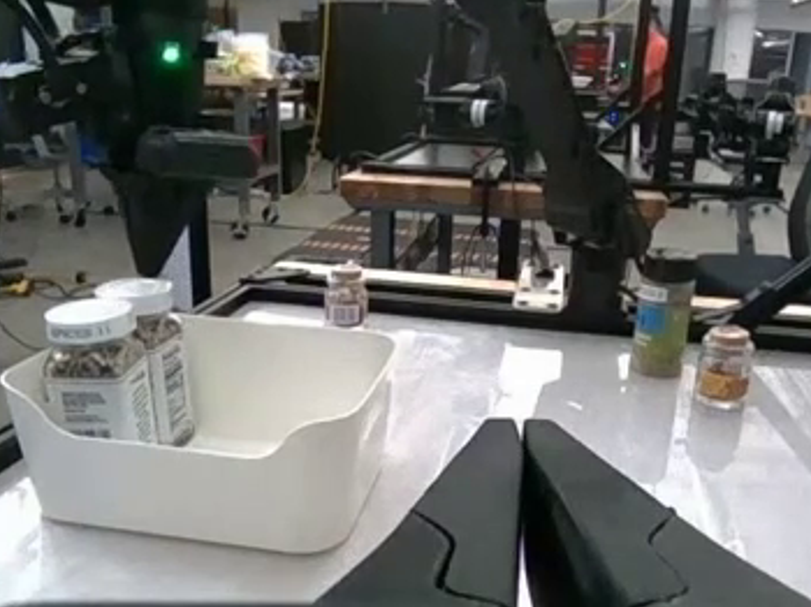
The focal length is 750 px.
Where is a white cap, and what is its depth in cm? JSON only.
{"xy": [89, 320], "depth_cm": 37.9}
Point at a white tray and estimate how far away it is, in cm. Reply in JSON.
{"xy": [262, 483], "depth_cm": 36.7}
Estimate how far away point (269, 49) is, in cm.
424.3
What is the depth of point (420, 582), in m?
0.060
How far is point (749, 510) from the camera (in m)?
0.447
